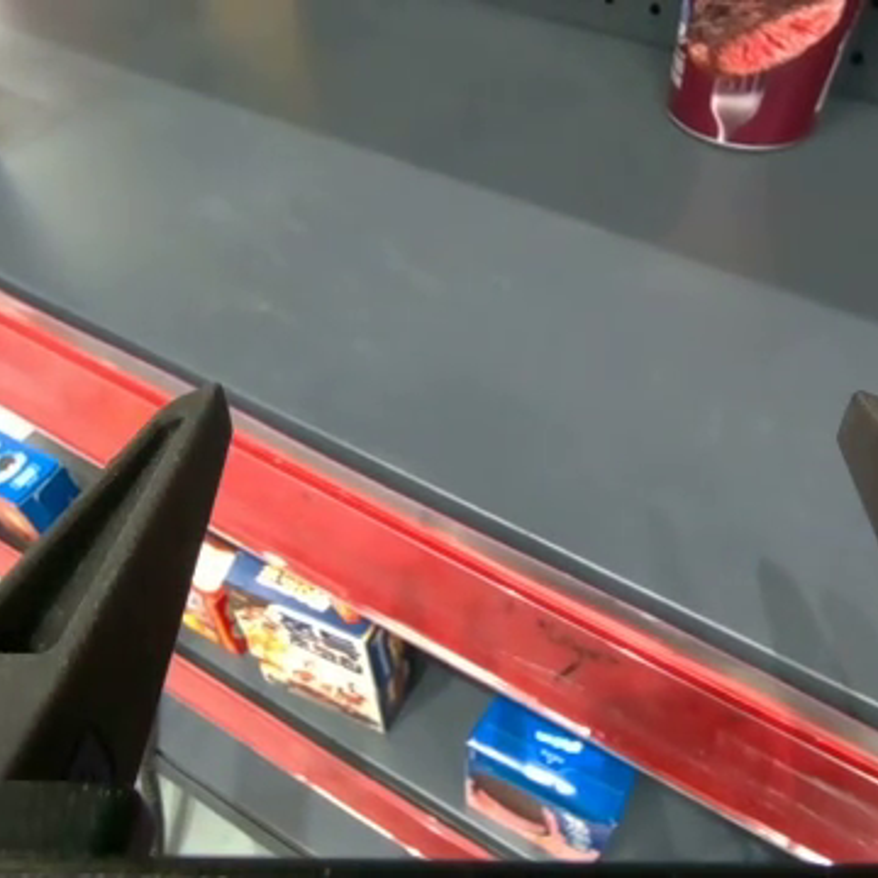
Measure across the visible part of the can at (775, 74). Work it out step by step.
True span ≈ 7.0 cm
Endpoints: (671, 74), (832, 74)
Span in the image = 832 − 671 = 161 px
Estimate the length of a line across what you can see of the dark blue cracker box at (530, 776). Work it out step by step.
True span ≈ 9.8 cm
Endpoints: (469, 742), (616, 823)
Span in the image = √((616 − 469)² + (823 − 742)²) = 168 px
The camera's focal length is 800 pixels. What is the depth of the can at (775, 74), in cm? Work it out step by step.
Depth = focal length × true span / span in the image = 800 × 7.0 / 161 = 34.8 cm
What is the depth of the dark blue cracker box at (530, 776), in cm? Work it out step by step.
Depth = focal length × true span / span in the image = 800 × 9.8 / 168 = 46.7 cm
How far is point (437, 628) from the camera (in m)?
0.289
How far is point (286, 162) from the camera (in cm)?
36.7
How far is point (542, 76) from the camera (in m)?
0.417
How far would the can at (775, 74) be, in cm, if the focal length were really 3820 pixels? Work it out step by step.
Depth = focal length × true span / span in the image = 3820 × 7.0 / 161 = 166.1 cm
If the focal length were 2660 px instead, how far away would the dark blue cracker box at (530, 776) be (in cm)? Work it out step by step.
Depth = focal length × true span / span in the image = 2660 × 9.8 / 168 = 155.2 cm
